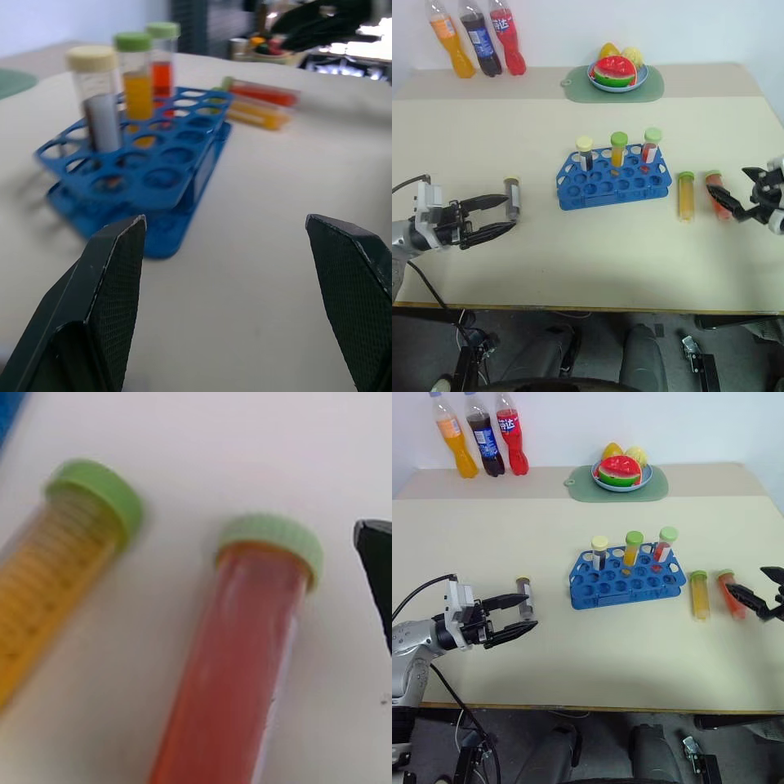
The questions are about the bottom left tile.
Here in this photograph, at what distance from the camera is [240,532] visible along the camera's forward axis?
20.2 cm

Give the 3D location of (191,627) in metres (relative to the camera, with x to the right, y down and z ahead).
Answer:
(-0.002, 0.012, 0.206)

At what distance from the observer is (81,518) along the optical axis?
0.197 metres

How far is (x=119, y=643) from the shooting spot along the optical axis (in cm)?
20.0

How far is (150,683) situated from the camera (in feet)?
0.638

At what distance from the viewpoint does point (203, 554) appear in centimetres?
22.2

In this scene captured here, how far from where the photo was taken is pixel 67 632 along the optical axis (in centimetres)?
19.8

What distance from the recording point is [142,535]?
22.2 centimetres

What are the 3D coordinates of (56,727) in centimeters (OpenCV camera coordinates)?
(-4.1, 4.0, 18.2)

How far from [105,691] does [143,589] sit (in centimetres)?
3.8

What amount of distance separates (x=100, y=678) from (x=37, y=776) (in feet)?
0.111

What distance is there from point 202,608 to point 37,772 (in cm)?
7.3

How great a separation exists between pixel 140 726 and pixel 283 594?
57 millimetres

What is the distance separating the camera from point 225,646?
0.586 ft

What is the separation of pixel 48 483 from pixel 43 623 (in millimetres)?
51

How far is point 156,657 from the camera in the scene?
199 millimetres

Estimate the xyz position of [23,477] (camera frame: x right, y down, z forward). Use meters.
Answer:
(-0.065, -0.042, 0.226)

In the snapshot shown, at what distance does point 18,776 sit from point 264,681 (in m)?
0.073
